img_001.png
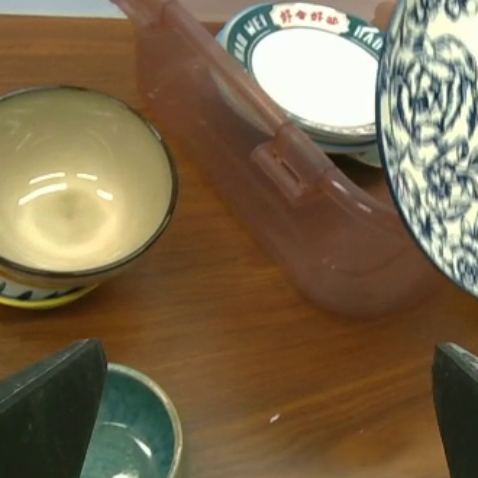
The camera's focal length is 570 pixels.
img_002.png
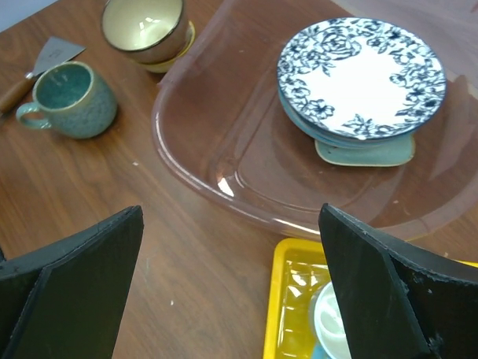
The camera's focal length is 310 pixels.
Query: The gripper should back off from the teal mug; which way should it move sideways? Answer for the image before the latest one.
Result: Right.
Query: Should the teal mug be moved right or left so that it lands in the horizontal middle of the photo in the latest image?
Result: Right.
